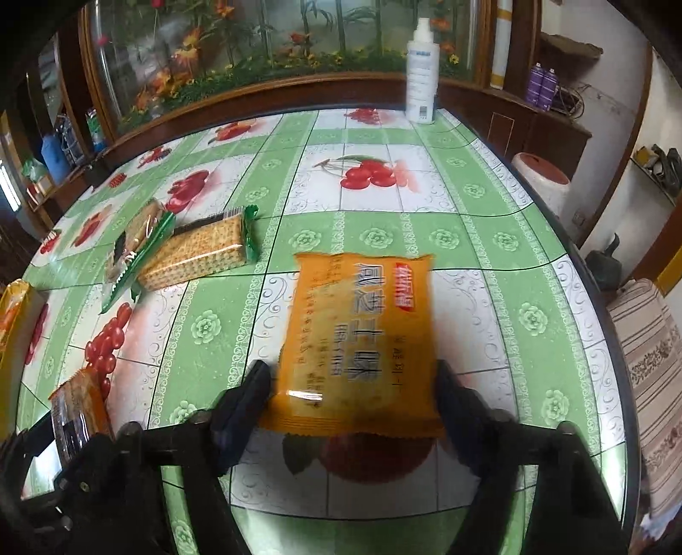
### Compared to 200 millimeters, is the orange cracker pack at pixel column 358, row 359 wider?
no

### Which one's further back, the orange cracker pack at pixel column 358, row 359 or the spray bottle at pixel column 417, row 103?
spray bottle

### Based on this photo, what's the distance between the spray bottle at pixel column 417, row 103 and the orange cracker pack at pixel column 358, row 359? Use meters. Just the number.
0.362

